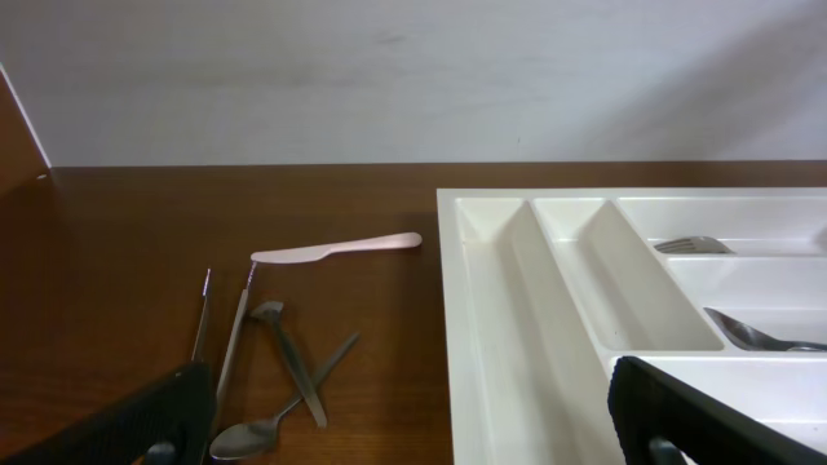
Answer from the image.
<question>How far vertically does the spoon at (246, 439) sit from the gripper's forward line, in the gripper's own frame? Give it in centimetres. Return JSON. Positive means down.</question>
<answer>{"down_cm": 15.7}</answer>
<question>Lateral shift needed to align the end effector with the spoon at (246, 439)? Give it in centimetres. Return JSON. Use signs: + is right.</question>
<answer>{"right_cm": -10.5}</answer>
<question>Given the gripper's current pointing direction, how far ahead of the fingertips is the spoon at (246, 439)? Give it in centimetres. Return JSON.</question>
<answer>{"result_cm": 10.5}</answer>
